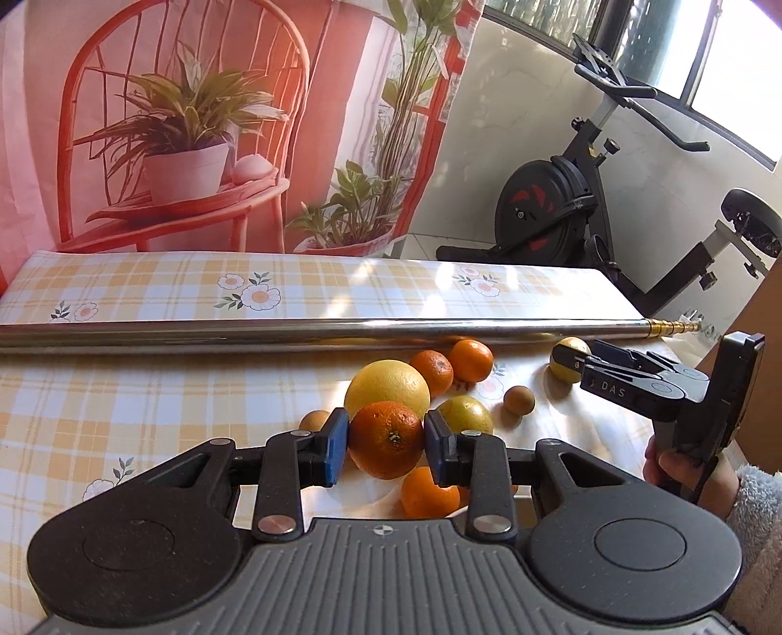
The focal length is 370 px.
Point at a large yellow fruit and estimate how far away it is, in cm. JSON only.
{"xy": [386, 380], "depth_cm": 23.1}
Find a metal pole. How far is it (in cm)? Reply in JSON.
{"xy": [183, 336], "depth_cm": 24.6}
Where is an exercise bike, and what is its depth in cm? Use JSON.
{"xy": [552, 203], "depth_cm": 111.1}
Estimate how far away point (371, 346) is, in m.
0.30
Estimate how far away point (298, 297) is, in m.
0.34
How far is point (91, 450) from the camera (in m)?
0.18
